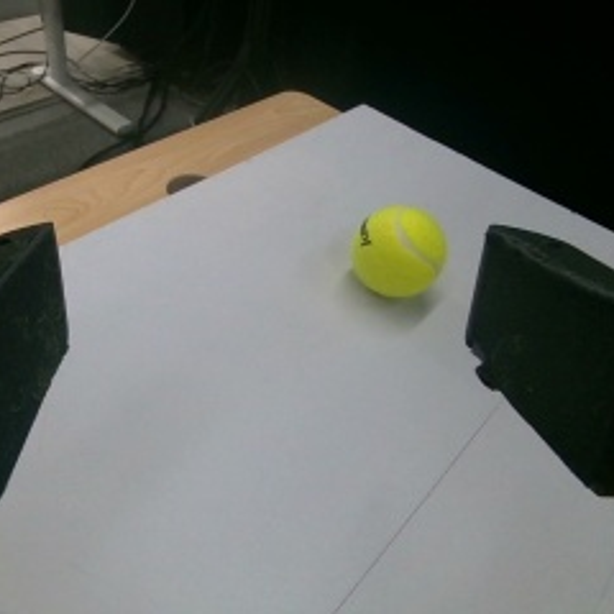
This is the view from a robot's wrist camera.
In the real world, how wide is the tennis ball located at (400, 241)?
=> 6.4 cm
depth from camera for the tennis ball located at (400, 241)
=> 37.7 cm
